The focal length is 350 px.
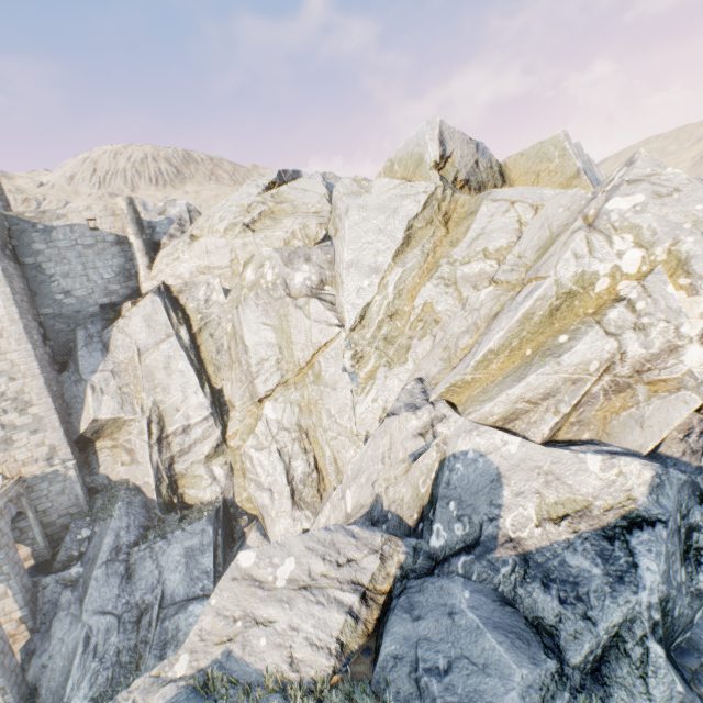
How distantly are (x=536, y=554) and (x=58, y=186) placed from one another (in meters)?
100

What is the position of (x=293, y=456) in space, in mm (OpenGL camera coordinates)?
(-2530, -4602, -15422)

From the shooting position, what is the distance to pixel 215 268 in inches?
856

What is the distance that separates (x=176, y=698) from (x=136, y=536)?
50.9 feet

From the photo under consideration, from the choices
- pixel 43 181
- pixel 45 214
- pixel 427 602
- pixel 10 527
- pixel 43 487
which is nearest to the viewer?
pixel 427 602

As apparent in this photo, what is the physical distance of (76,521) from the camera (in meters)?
19.3

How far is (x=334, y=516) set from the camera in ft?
36.0

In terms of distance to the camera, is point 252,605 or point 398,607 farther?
point 252,605

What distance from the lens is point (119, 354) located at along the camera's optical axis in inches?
835

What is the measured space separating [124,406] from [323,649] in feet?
62.6

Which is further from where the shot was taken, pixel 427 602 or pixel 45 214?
pixel 45 214

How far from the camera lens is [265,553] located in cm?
736

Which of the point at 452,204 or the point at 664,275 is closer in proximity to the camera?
the point at 664,275

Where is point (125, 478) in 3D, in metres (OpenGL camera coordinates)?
(-12.62, -7.09, -19.66)

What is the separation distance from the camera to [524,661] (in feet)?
14.4

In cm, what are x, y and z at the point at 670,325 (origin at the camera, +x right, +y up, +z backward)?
(588, 48, -648)

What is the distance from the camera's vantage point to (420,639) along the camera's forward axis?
17.4 ft

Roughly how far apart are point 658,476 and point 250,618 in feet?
23.0

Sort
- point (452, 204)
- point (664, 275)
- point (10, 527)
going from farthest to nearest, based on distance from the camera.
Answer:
point (10, 527), point (452, 204), point (664, 275)

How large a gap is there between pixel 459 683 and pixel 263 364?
14244 millimetres

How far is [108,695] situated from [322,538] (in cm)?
1486

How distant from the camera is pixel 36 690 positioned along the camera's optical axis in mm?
14797

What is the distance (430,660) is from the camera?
498 centimetres
